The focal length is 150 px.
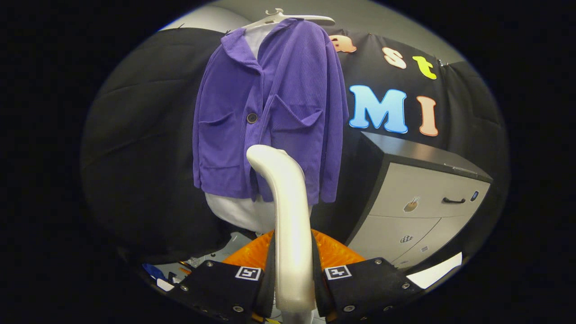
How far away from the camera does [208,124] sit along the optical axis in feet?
1.053

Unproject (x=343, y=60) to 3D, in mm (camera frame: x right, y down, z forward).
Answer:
(312, -764, 643)

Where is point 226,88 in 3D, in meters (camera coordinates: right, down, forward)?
(-0.156, -0.212, 0.274)

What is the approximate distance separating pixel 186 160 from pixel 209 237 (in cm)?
71.6

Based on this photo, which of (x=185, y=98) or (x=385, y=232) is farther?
(x=185, y=98)

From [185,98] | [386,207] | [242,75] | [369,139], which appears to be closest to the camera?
[242,75]

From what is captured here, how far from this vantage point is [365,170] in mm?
357

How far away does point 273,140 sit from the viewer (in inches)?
11.14

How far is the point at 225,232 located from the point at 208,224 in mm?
178

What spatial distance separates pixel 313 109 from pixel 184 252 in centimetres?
126.9

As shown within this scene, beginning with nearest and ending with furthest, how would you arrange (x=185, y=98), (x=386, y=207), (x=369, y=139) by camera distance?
(x=386, y=207) → (x=369, y=139) → (x=185, y=98)

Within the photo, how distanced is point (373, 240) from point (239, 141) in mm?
454

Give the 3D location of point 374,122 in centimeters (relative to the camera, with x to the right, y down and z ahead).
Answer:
(45.9, -29.1, 70.6)

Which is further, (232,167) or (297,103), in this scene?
(232,167)

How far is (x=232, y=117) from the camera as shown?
0.974 ft

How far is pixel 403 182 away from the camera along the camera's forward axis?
0.241 meters

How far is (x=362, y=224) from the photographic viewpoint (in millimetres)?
311

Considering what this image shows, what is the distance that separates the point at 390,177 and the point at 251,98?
332mm

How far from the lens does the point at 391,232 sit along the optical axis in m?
0.296

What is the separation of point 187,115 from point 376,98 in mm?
1118

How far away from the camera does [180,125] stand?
0.643m

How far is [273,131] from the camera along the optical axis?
27.3cm

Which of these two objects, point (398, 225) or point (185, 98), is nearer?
point (398, 225)
